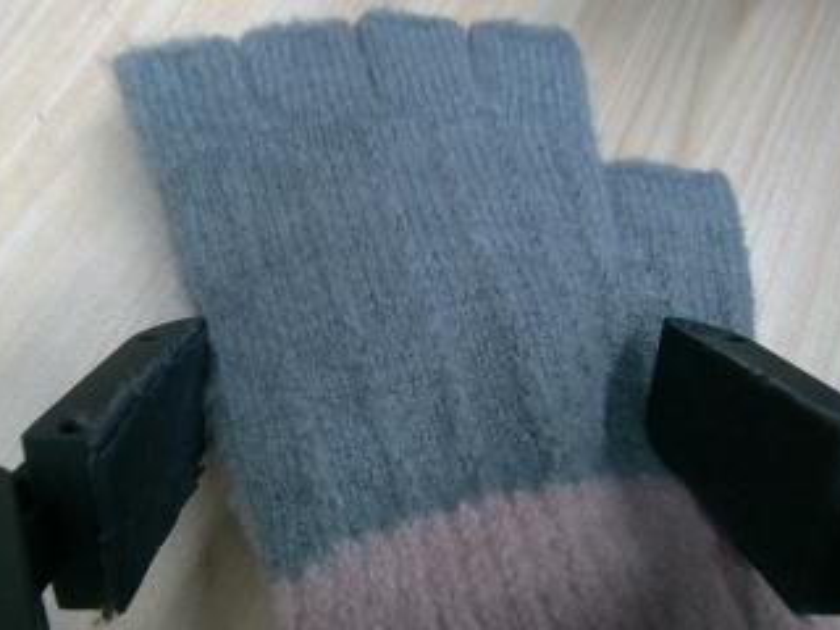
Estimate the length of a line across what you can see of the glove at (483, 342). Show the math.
Physical size ≈ 9.8 cm
Edge pixels: (214, 417), (745, 271)
Size in the image = sqrt((745 - 214)^2 + (417 - 271)^2) = 551 px
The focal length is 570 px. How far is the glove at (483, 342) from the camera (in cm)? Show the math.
Distance = focal length * physical size / size in the image = 570 * 9.8 / 551 = 10.1 cm
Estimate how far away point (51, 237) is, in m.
0.113
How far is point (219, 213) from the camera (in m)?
0.095
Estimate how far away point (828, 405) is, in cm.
6.4
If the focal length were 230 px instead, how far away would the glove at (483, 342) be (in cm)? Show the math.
Distance = focal length * physical size / size in the image = 230 * 9.8 / 551 = 4.1 cm
